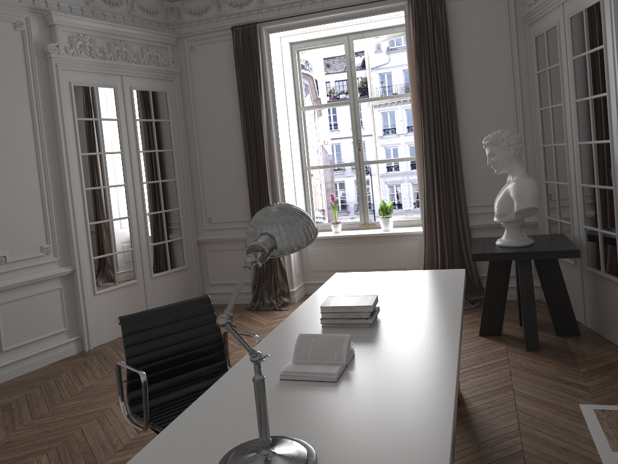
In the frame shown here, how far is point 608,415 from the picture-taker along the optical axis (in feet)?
10.2

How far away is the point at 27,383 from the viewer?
4486mm

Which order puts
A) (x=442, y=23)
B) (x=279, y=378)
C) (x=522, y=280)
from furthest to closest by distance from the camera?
(x=442, y=23), (x=522, y=280), (x=279, y=378)

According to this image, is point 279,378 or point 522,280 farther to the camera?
point 522,280

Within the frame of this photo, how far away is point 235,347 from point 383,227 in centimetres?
227

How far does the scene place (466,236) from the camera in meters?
5.43

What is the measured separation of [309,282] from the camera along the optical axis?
647cm

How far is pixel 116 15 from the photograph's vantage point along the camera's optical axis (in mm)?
5456

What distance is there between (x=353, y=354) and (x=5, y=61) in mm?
4088

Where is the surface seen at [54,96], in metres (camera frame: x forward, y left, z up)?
(4.86, 2.32, 1.24)

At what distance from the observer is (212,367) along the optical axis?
281 centimetres

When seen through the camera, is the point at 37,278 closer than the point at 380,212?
Yes

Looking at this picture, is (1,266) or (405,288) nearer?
(405,288)

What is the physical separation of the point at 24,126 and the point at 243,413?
13.0 ft

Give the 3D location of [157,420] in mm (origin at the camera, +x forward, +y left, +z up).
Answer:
(2362, 642, -791)

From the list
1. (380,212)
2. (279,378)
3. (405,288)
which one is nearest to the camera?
(279,378)

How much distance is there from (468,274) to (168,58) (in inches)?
157

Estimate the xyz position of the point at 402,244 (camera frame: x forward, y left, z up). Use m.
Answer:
(6.10, -1.05, -0.14)

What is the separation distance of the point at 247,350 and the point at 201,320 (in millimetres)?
1417

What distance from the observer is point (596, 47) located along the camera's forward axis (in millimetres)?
3812

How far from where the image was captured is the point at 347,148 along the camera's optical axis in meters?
9.30

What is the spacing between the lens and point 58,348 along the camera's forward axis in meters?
4.97

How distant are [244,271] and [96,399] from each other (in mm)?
3141
